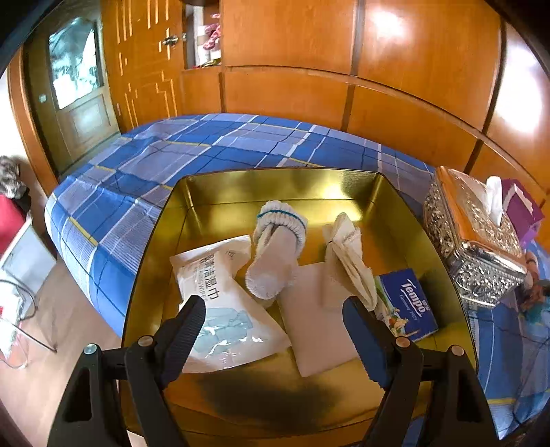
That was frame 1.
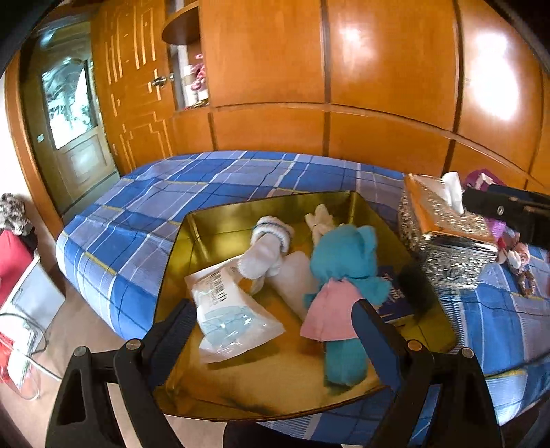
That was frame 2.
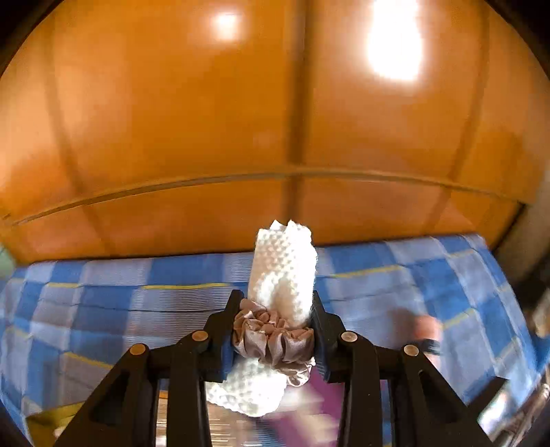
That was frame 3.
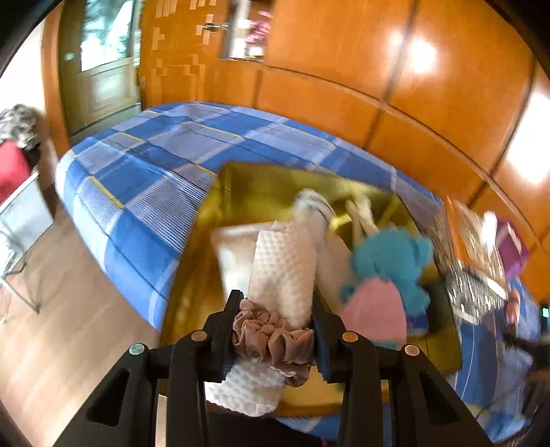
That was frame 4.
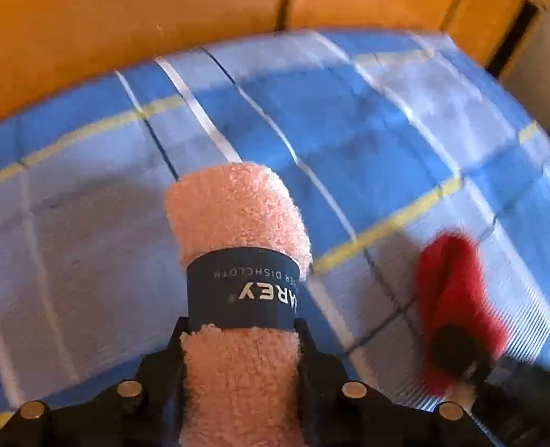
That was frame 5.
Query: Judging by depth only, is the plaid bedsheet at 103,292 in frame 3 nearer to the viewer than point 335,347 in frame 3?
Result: no
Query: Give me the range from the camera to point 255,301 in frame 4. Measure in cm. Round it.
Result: 10 centimeters
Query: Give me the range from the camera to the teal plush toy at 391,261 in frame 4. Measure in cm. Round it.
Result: 17 centimeters
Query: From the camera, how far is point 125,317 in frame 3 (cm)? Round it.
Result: 28 centimeters
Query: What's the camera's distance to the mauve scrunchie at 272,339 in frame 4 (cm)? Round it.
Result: 8 centimeters
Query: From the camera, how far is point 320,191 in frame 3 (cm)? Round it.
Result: 35 centimeters
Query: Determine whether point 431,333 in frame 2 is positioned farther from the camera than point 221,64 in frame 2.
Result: no
